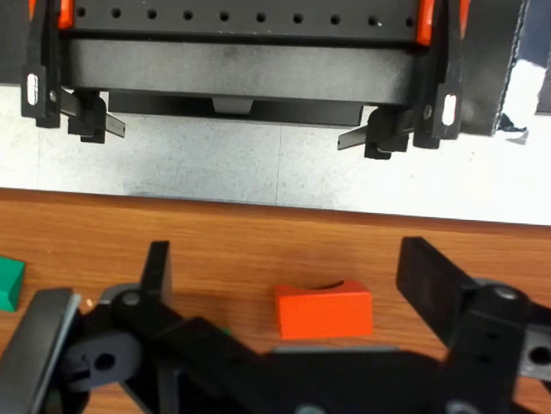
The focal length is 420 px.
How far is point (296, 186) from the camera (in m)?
1.10
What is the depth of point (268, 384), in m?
0.07
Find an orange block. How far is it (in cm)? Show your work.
Location: (326, 312)
Edges: (276, 313), (371, 306)
Size in pixels = √((371 - 276)² + (313 - 306)²) = 95 px
True size ≈ 6.5 cm
Distance = focal length × true size / size in pixels = 420 × 6.5 / 95 = 28.7 cm
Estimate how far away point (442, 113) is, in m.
0.27
